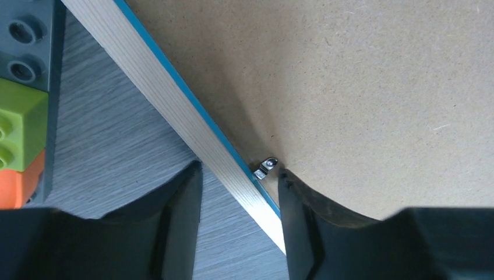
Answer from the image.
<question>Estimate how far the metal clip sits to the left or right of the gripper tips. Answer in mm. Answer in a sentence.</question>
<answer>Laterally, the metal clip lies away from the gripper tips by 16 millimeters to the right.</answer>
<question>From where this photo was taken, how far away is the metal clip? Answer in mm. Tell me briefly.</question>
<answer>The depth of the metal clip is 154 millimeters.</answer>
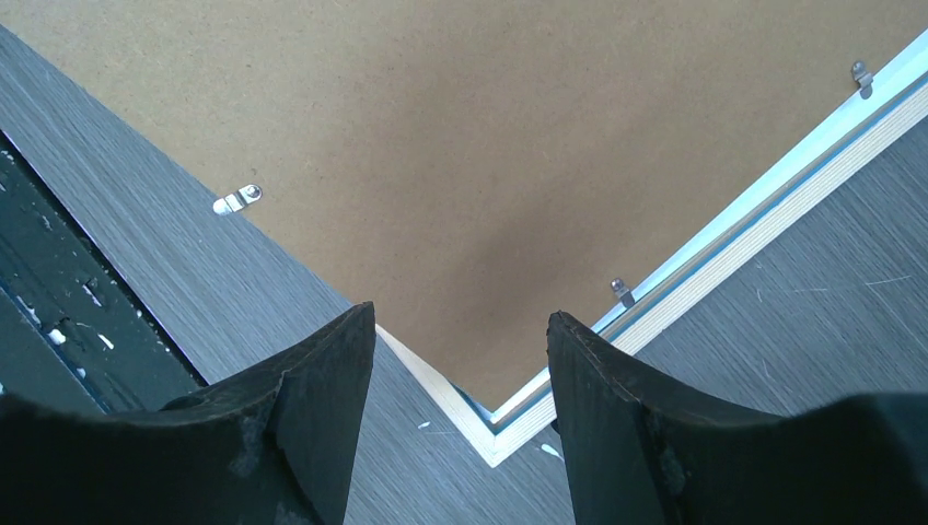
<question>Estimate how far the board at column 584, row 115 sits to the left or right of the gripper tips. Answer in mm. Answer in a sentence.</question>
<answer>Laterally, the board lies away from the gripper tips by 63 millimeters to the right.</answer>
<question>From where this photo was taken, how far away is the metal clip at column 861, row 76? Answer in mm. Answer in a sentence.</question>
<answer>The depth of the metal clip at column 861, row 76 is 281 millimeters.</answer>
